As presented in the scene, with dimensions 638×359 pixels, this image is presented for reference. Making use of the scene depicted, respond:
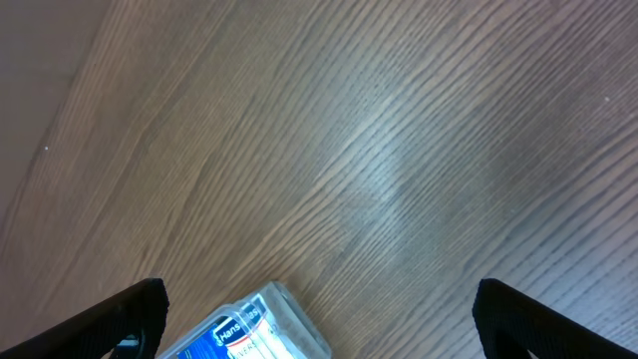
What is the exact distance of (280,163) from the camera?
0.368m

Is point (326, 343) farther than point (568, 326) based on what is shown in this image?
Yes

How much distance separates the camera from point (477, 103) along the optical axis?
0.296 m

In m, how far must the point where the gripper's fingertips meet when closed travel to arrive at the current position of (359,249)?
0.258

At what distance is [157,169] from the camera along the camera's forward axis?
0.430m

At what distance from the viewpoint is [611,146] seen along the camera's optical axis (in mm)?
265

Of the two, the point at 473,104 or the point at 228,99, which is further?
the point at 228,99

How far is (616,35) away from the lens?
258 millimetres

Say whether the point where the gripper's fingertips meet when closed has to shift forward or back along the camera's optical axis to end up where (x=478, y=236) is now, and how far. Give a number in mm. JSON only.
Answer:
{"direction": "forward", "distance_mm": 210}

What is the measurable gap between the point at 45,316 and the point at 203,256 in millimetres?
359

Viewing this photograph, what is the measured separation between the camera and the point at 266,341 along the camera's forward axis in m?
0.342

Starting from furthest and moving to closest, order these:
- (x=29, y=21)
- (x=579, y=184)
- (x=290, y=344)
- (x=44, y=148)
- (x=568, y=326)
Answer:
(x=44, y=148) > (x=29, y=21) > (x=290, y=344) > (x=579, y=184) > (x=568, y=326)

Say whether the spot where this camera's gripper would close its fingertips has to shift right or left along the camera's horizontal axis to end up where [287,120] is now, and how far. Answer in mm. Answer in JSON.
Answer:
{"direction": "left", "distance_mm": 32}

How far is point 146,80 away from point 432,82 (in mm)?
355

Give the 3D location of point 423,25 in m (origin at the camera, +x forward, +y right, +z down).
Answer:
(0.305, 0.102, -0.145)

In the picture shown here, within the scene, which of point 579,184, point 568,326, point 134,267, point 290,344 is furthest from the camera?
point 134,267

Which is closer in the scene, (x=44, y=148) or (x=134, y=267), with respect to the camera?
(x=134, y=267)

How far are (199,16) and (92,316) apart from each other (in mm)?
400

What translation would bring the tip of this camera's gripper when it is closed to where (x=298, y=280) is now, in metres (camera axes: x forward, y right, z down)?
(0.279, -0.020, 0.083)

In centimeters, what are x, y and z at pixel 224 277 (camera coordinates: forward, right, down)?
(40.8, -11.6, 12.6)

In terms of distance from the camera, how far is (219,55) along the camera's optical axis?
0.382 metres

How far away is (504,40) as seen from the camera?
0.931 ft

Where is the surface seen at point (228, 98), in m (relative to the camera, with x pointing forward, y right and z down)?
(0.383, -0.104, -0.095)

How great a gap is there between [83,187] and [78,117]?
0.105 metres

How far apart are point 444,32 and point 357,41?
8.2 cm

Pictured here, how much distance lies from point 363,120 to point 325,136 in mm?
44

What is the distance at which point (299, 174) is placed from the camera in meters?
0.361
